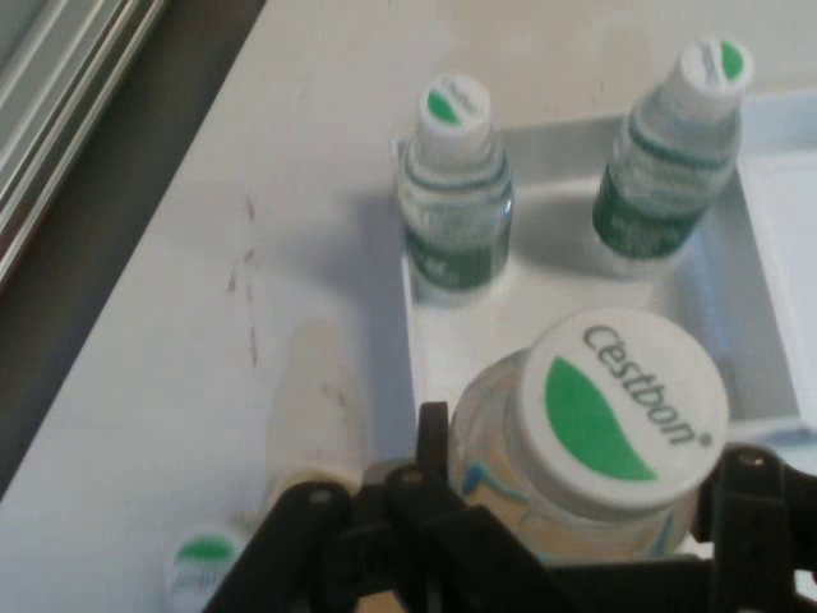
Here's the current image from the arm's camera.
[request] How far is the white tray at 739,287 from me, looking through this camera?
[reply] 45.2cm
